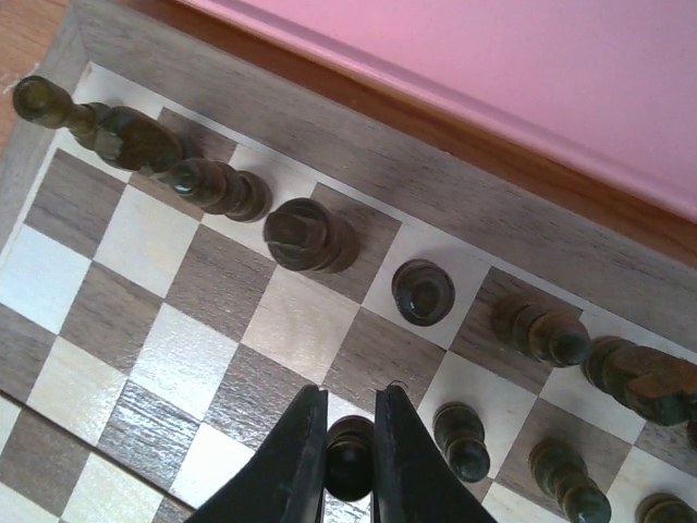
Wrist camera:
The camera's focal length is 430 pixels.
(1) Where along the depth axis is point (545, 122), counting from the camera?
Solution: Depth: 6.0 in.
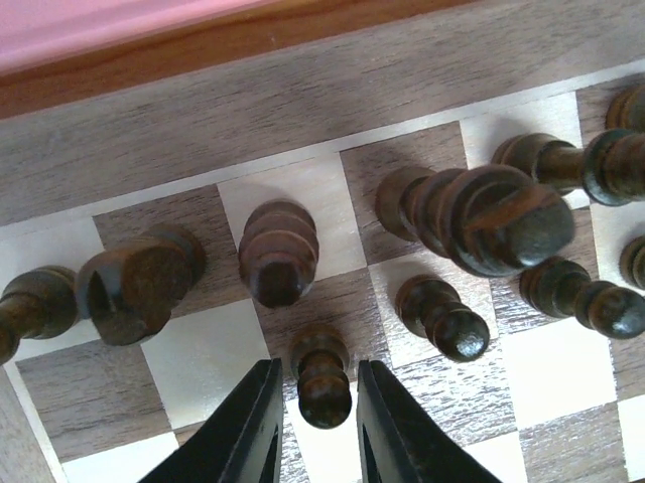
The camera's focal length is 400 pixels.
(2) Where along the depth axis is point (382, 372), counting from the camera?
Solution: Depth: 3.2 in.
